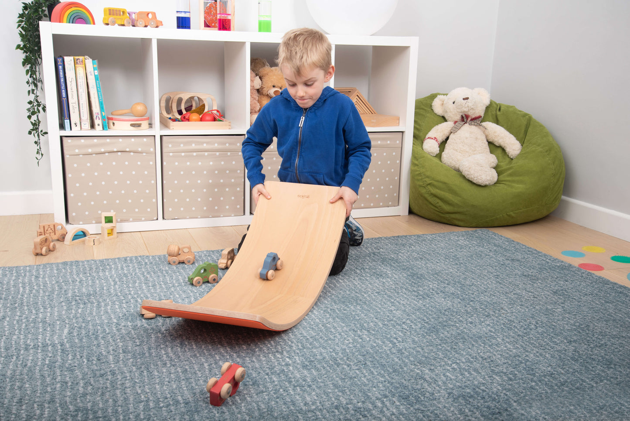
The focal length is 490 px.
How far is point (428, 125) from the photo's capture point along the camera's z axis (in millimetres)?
2129

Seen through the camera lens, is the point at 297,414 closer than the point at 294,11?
Yes

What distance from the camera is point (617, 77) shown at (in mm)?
1811

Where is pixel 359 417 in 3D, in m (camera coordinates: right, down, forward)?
(0.07, 0.33, 0.77)

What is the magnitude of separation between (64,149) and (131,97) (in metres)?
0.43

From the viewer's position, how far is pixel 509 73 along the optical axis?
234 centimetres

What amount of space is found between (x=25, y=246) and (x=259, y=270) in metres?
0.84

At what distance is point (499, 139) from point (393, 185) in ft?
1.62

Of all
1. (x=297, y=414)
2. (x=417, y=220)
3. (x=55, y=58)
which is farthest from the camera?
(x=417, y=220)

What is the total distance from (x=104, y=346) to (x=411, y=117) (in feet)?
4.76

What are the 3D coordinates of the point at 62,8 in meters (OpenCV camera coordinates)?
(-0.80, -0.64, 1.55)

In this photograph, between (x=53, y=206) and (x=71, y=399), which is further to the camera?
(x=53, y=206)

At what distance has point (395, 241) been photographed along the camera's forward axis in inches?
66.1

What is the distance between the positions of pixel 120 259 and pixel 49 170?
734mm

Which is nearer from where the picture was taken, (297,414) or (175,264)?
(297,414)

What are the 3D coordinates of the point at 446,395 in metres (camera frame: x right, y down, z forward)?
(0.22, 0.32, 0.83)

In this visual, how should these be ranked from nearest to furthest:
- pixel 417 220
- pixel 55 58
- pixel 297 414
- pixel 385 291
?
pixel 297 414 → pixel 385 291 → pixel 55 58 → pixel 417 220

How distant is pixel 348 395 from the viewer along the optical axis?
2.71ft

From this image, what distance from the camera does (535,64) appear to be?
7.16ft

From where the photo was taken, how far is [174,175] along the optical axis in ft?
5.66

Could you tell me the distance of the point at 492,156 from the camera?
6.62ft

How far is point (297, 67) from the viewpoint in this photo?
1202 millimetres

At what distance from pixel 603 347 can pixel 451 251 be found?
604mm
